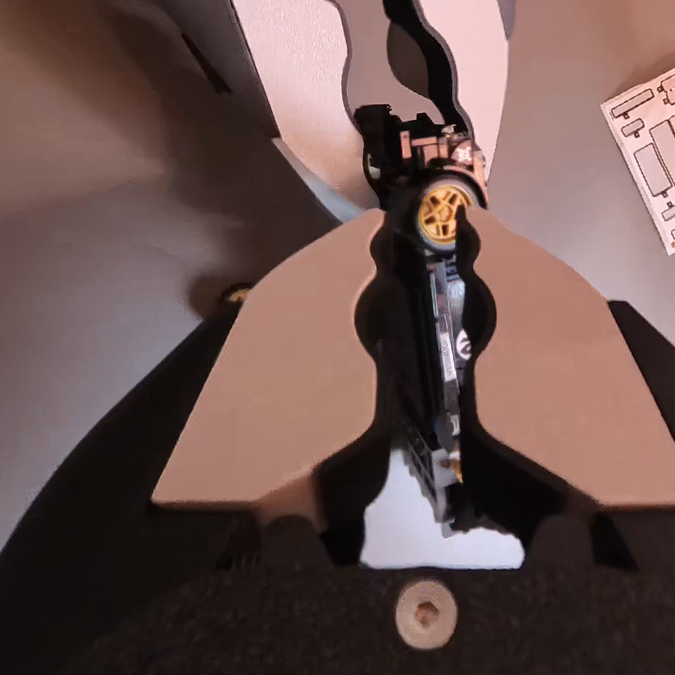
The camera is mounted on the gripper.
[request] How far is point (395,281) from where the picture was taken? Measure in m. Reply in plain English.
[reply] The z-distance from the camera to point (395,281) is 0.177 m.
[request] Depth of point (19,361) minus depth of point (477,417)? Measure in m. Reply in plain English.
[reply] The additional distance from the camera to point (19,361), beyond point (477,417), is 0.143 m.
[request] Which is the more distant of point (242,207) and point (272,324)? Reply in plain English.
[reply] Measured from the camera, the farther of point (242,207) and point (272,324) is point (242,207).
[request] Can you measure point (19,361) to point (477,417)? Measure in m. Reply in plain English.
[reply] Straight-line distance, point (19,361) to point (477,417): 0.195 m.
[request] So how far away from us is point (53,236) in this picture? Measure in m. Reply in plain English.
[reply] Point (53,236) is at a depth of 0.216 m.
[request] Give me the depth of point (270,237). Measure in m. Reply in plain English.
[reply] The z-distance from the camera to point (270,237) is 0.237 m.
[request] What is the true 3D distance from point (270,237) to point (395,281)? Measure in m. Reply in plain English.
[reply] A string stretched from point (270,237) to point (395,281) would measure 0.082 m.
